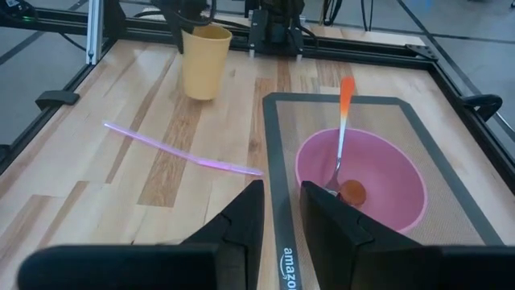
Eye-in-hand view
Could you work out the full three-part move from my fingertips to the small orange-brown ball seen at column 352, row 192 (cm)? Estimate: 11.5 centimeters to the right, 12.3 centimeters down and 20.8 centimeters forward.
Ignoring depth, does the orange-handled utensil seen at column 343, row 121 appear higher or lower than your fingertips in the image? The orange-handled utensil seen at column 343, row 121 is higher in the image.
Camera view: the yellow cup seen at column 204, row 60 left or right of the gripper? That's left.
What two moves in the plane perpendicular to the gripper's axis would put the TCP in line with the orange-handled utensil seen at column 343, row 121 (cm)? The alignment correction needed for the orange-handled utensil seen at column 343, row 121 in the gripper frame is 10.1 centimeters to the right and 3.3 centimeters down.
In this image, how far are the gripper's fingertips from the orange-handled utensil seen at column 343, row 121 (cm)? Something like 26.1 centimeters.
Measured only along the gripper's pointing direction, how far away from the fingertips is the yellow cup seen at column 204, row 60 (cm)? Around 32.5 centimeters to go.
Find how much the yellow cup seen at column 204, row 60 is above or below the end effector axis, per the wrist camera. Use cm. 4.0 centimeters up relative to the gripper axis.
